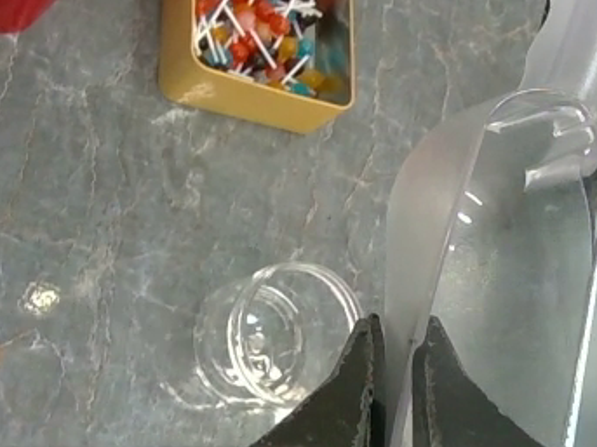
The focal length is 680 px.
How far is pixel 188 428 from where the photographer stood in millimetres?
402

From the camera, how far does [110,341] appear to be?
392 mm

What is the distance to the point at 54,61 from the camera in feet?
1.36

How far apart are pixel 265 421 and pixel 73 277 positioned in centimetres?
14.1

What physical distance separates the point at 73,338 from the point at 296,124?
0.20m

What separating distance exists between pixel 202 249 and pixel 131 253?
0.04 m

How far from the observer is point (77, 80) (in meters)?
0.42

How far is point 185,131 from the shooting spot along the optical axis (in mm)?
448

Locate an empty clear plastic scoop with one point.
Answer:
(505, 261)

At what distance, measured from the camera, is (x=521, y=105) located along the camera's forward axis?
6.05 inches

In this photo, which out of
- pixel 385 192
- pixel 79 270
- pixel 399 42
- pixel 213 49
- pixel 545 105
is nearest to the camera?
pixel 545 105

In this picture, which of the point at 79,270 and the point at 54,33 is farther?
the point at 54,33

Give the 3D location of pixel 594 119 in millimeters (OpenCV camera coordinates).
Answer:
(74, -27, 164)

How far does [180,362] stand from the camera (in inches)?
16.12

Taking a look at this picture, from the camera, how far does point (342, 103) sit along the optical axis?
467 millimetres

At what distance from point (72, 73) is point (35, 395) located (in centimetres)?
18.1

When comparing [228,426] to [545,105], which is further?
[228,426]

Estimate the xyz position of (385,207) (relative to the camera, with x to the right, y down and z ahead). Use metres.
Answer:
(0.067, -0.012, 0.521)
